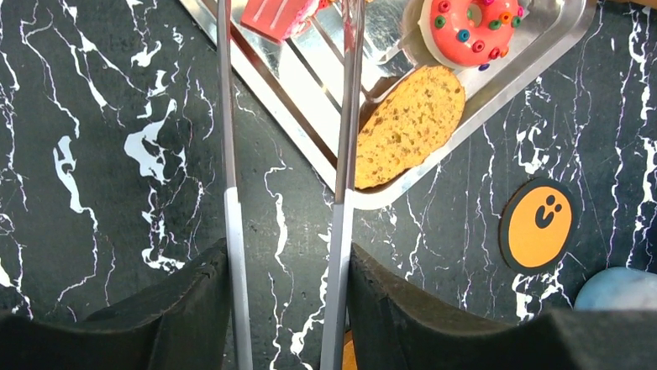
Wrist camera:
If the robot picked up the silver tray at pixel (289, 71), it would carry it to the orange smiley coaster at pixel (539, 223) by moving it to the right in the frame.
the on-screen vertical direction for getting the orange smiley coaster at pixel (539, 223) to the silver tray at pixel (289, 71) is up
